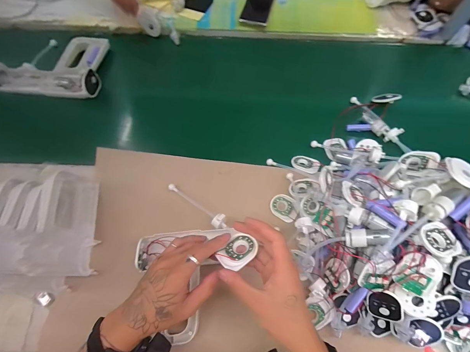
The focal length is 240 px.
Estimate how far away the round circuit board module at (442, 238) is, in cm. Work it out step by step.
Edges: (427, 223), (451, 257)
Physical size ≈ 5.7 cm
Size in the image = √((451 − 427)² + (257 − 223)²) = 42 px
Depth = focal length × physical size ÷ size in the image = 240 × 5.7 ÷ 42 = 32.6 cm
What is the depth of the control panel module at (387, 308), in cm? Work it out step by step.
Edges: (367, 309), (403, 309)
Physical size ≈ 5.5 cm
Size in the image = 403 − 367 = 36 px
Depth = focal length × physical size ÷ size in the image = 240 × 5.5 ÷ 36 = 36.7 cm
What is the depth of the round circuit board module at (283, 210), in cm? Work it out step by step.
Edges: (284, 194), (284, 222)
Physical size ≈ 5.6 cm
Size in the image = 222 − 194 = 28 px
Depth = focal length × physical size ÷ size in the image = 240 × 5.6 ÷ 28 = 48.0 cm
